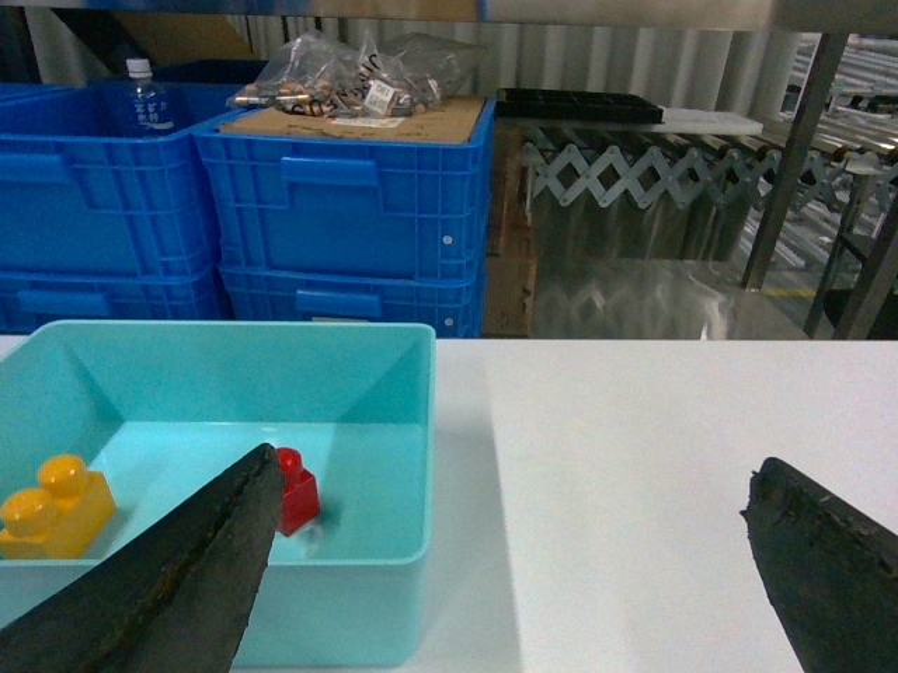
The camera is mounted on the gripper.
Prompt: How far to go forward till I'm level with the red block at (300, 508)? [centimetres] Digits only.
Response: 20.6

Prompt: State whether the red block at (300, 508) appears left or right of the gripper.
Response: left

